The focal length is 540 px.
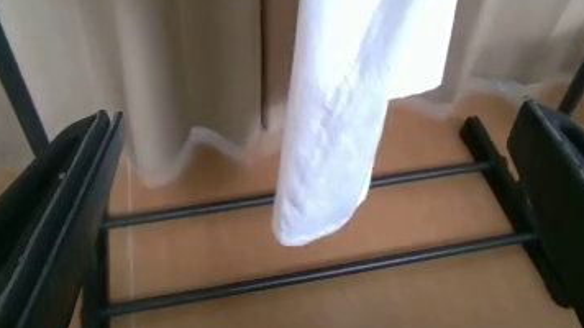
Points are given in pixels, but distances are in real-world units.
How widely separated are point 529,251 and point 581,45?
47.7 cm

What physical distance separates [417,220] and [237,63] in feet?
1.40

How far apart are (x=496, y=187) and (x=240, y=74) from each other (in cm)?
52.1

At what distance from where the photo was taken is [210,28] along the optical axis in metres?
0.85

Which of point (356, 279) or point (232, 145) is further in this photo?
point (232, 145)

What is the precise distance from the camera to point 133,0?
2.508 feet

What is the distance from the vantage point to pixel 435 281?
0.91m

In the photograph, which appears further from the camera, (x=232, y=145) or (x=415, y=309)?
(x=232, y=145)

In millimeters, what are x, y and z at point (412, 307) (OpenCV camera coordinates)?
(193, 230, 875)

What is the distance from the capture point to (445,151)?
3.573 feet

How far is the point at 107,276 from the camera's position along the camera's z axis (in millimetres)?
896

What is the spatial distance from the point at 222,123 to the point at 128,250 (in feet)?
0.94

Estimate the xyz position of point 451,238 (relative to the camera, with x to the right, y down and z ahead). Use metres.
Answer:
(0.281, 0.131, 0.957)

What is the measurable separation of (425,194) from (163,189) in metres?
0.50

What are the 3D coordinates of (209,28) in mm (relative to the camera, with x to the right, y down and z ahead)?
(-133, -218, 855)

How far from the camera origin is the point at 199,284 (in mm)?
897

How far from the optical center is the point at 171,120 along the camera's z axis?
0.97m

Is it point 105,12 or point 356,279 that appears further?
point 356,279

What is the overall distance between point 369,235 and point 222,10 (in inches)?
18.12

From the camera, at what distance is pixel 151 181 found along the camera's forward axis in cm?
102.4

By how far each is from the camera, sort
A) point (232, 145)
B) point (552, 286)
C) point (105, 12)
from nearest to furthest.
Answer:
point (105, 12), point (552, 286), point (232, 145)

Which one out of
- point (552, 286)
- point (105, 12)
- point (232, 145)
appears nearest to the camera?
point (105, 12)

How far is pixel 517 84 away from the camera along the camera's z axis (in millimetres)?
1165
